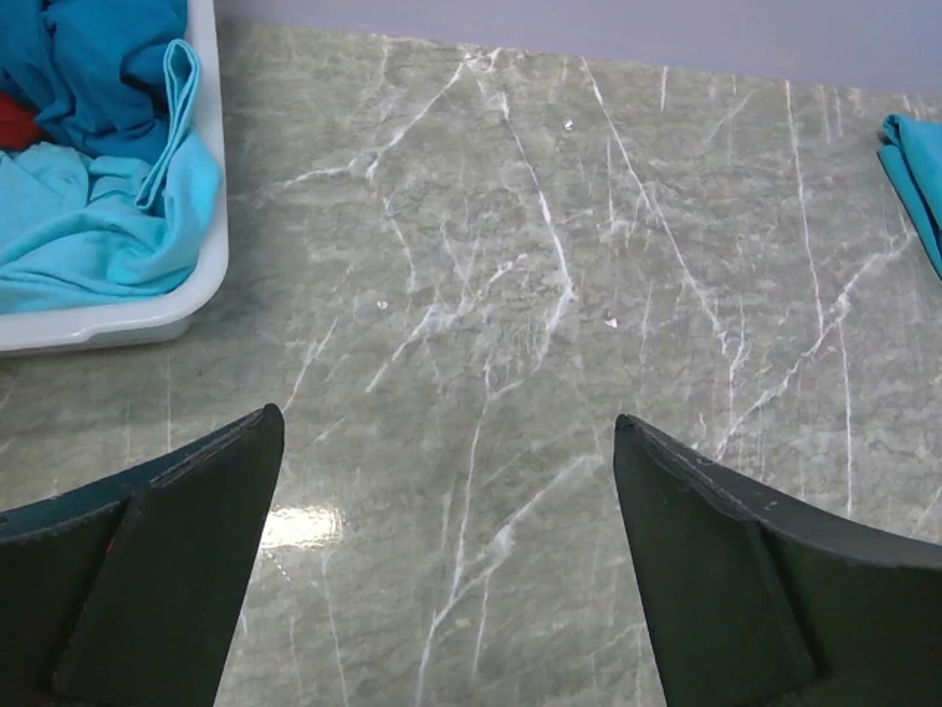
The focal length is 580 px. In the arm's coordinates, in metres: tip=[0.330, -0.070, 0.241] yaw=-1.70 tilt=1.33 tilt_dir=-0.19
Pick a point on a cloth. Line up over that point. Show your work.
Cloth: pixel (83, 59)
Where the gripper would land: (376, 542)
Error right in the image ≈ -0.174 m
Error up in the image ≈ 0.208 m
Image right, in the arm's axes = (cos(yaw), sin(yaw)) = (cos(-1.70), sin(-1.70)) = (-0.129, -0.992)
Image up, in the arm's axes = (-sin(yaw), cos(yaw)) = (0.992, -0.129)
Move = error right · image right + error up · image up = -0.174 · (-0.129, -0.992) + 0.208 · (0.992, -0.129) = (0.229, 0.146) m
New position = tip + move = (0.330, -0.070) + (0.229, 0.146) = (0.559, 0.076) m
Length of the move = √(0.229² + 0.146²) = 0.272 m
Lined up already (within 0.02 m)? 0.272 ≥ 0.02, so no
